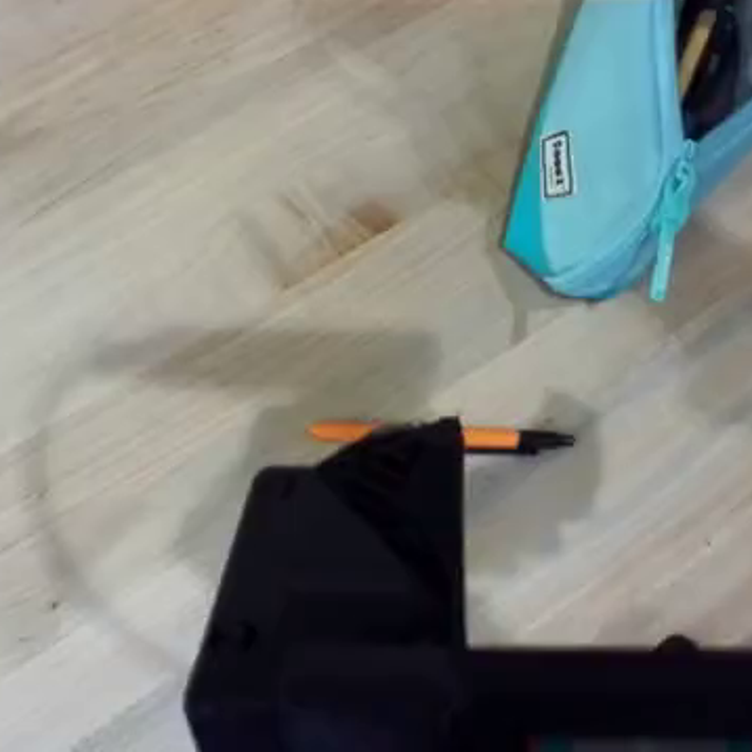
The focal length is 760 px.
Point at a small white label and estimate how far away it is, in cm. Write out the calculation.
Location: (559, 166)
Endpoints: (553, 134), (560, 197)
Size in the image = √((560 − 553)² + (197 − 134)²) = 63 px
True size ≈ 3.5 cm
Depth = focal length × true size ÷ size in the image = 760 × 3.5 ÷ 63 = 42.2 cm
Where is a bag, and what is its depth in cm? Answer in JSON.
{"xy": [620, 175], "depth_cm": 37.2}
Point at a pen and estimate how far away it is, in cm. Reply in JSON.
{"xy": [498, 440], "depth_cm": 42.3}
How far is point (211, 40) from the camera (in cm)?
39.8
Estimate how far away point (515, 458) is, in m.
0.434
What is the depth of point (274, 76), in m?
0.405
